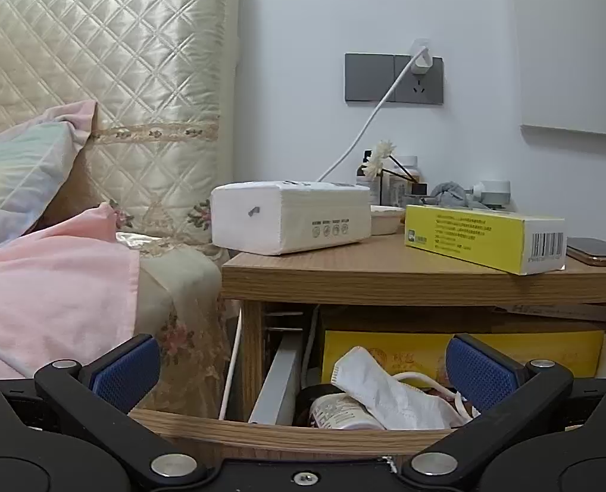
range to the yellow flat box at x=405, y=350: 33.7cm
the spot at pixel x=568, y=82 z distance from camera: 64.7cm
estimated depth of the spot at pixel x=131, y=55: 60.6cm
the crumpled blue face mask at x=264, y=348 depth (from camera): Crumpled blue face mask not found
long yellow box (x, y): x=483, y=236
